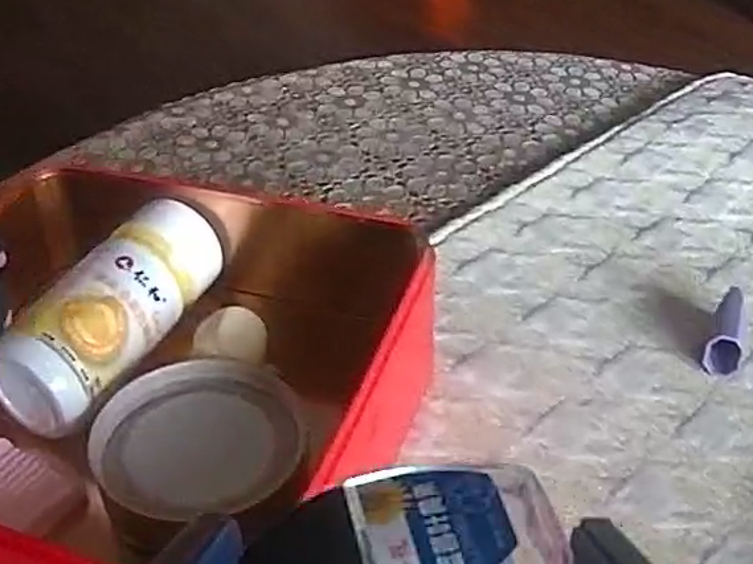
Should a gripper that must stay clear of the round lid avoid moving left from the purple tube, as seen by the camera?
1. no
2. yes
2.
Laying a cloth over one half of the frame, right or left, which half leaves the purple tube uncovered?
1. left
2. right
1.
